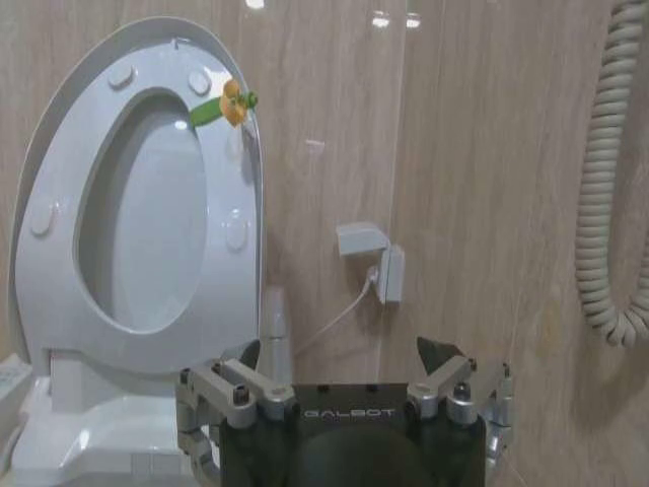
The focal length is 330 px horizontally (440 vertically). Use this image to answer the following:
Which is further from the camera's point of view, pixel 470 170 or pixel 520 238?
pixel 470 170

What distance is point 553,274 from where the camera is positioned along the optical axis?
0.301 meters

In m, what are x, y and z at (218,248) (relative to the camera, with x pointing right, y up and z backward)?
(-0.162, 0.006, -0.488)

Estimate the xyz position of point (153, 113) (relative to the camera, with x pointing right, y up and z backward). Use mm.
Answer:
(-302, 183, -567)

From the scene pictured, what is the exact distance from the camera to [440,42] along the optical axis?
617mm

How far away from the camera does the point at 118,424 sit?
0.535m

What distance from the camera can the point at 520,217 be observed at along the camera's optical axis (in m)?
0.353

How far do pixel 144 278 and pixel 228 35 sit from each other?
50.1 centimetres

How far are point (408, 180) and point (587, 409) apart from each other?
21.08 inches

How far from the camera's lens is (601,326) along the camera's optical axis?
0.249 metres

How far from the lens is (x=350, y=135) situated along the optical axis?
0.815m

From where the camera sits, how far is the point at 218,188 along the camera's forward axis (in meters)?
0.514

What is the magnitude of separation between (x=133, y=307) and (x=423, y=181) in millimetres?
559

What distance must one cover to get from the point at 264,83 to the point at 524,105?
0.616 m

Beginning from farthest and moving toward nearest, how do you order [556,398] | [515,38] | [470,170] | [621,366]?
[470,170] > [515,38] > [556,398] > [621,366]

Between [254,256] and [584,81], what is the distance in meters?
0.400

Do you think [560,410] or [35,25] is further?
[35,25]

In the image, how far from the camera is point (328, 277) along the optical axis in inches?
33.00

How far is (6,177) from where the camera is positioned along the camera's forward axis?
2.609 ft

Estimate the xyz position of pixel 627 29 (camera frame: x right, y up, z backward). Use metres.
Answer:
(0.225, 0.126, -0.246)

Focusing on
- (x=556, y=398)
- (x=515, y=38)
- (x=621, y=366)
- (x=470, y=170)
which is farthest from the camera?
(x=470, y=170)

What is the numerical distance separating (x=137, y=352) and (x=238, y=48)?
0.583 m

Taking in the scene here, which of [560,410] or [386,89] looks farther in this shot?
[386,89]
